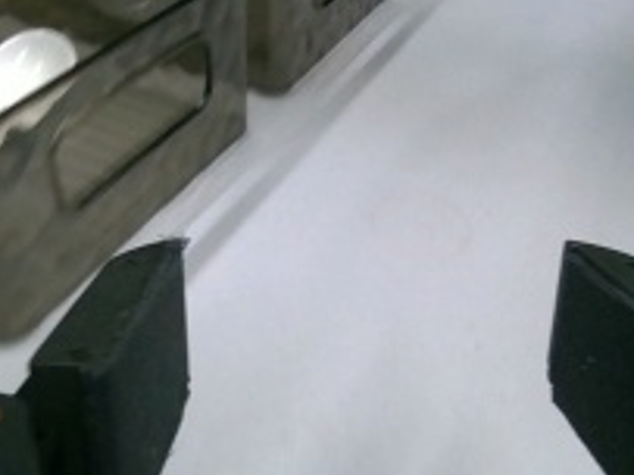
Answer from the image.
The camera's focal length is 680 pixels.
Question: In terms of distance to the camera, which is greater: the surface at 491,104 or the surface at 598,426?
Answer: The surface at 491,104

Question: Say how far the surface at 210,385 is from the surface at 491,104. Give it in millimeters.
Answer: 210 mm

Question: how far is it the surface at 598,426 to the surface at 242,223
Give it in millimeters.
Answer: 196 mm

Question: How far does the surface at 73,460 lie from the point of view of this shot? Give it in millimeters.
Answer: 71 mm

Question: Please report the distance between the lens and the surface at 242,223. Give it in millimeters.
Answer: 265 mm

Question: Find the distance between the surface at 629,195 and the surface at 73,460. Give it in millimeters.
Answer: 277 mm

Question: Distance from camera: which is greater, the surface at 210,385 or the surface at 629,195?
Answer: The surface at 629,195

